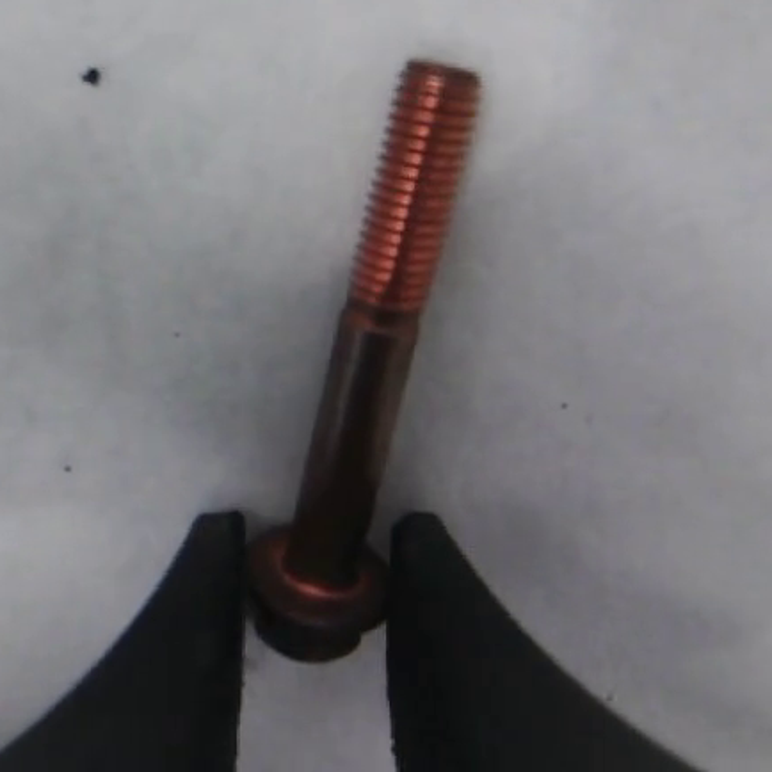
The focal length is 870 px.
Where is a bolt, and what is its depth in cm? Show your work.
Location: (379, 363)
Endpoints: (302, 660), (414, 61)
Apparent size = sqrt((414 - 302)^2 + (660 - 61)^2) = 609 px
True size: about 7.1 cm
Distance = focal length * true size / apparent size = 870 * 7.1 / 609 = 10.1 cm
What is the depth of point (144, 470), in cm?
11.7
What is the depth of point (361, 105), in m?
0.097
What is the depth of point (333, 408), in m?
0.102
